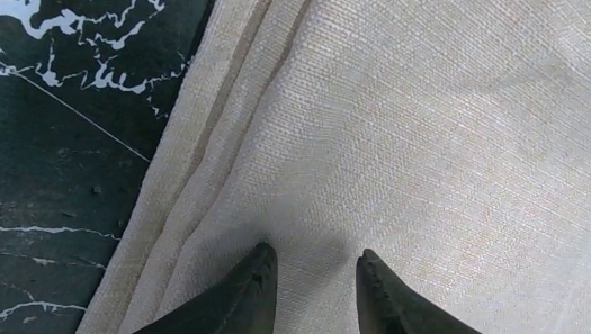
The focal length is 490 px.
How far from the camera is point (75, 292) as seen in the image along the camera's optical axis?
0.449 feet

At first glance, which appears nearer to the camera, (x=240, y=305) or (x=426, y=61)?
(x=240, y=305)

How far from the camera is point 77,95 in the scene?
11.8cm

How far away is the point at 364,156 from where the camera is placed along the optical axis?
14.4cm

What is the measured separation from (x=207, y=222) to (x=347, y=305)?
0.06 m

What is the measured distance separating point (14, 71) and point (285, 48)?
62 mm

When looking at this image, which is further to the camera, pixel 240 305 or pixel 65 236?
pixel 65 236

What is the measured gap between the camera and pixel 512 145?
0.16 meters

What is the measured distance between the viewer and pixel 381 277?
0.11m

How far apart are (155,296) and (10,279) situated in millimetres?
37

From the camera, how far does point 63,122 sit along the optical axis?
119mm

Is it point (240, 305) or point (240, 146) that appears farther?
point (240, 146)

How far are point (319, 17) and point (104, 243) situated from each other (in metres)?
0.08

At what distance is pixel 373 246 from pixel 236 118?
64mm

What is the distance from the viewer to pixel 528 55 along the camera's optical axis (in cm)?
14.0

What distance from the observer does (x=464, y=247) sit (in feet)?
0.56

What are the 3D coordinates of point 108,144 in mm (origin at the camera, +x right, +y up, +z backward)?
(-46, 5, -124)

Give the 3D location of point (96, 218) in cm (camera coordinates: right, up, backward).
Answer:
(-5.2, -1.4, -13.1)

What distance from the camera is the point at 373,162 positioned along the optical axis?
0.477 feet

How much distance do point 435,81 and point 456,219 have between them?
0.05 metres

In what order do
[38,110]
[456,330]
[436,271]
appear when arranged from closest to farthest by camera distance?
[456,330] < [38,110] < [436,271]

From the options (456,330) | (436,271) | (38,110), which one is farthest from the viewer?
(436,271)

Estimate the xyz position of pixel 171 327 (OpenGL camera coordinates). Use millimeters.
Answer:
(-21, -27, -82)
